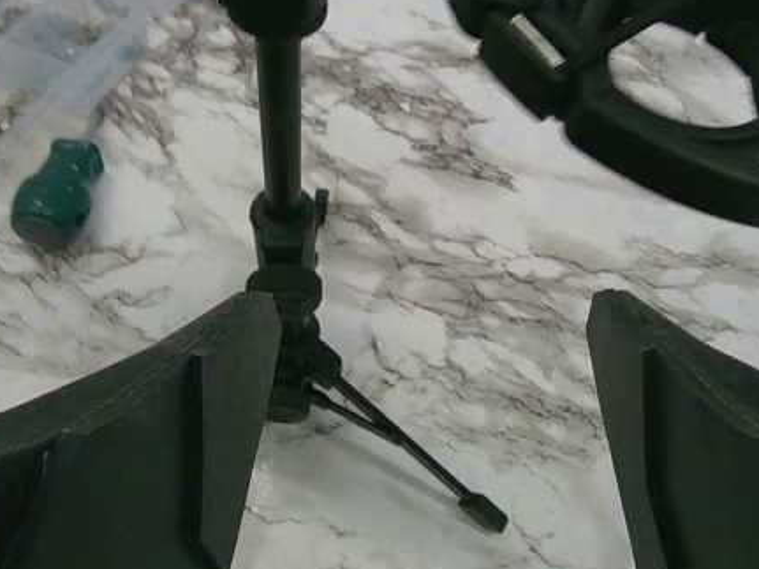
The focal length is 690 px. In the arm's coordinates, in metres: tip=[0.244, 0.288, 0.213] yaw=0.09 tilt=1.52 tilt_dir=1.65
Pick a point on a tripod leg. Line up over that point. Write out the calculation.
Tripod leg: pixel (478, 506)
Spot straight below the gripper: (375, 528)
Error right in the picture ≈ 0.045 m
Error up in the picture ≈ 0.009 m
Picture right, in the arm's axes = (cos(yaw), sin(yaw)) = (cos(0.09), sin(0.09)) = (0.996, 0.090)
Picture up, in the arm's axes = (-sin(yaw), cos(yaw)) = (-0.090, 0.996)
Move = error right × picture right + error up × picture up = 0.045 × (0.996, 0.090) + 0.009 × (-0.090, 0.996) = (0.044, 0.013) m
Target = tip + move = (0.244, 0.288) + (0.044, 0.013) = (0.288, 0.301) m
Length of the move = √(0.044² + 0.013²) = 0.046 m
Already lined up (within 0.02 m)? 0.046 ≥ 0.02, so no
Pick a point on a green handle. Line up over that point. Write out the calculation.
Green handle: pixel (51, 210)
Spot straight below the gripper: (375, 528)
Error right in the picture ≈ -0.166 m
Error up in the picture ≈ 0.129 m
Picture right, in the arm's axes = (cos(yaw), sin(yaw)) = (cos(0.09), sin(0.09)) = (0.996, 0.090)
Picture up, in the arm's axes = (-sin(yaw), cos(yaw)) = (-0.090, 0.996)
Move = error right × picture right + error up × picture up = -0.166 × (0.996, 0.090) + 0.129 × (-0.090, 0.996) = (-0.177, 0.114) m
Target = tip + move = (0.244, 0.288) + (-0.177, 0.114) = (0.067, 0.402) m
Length of the move = √((-0.177)² + 0.114²) = 0.211 m
Already lined up (within 0.02 m)? 0.211 ≥ 0.02, so no
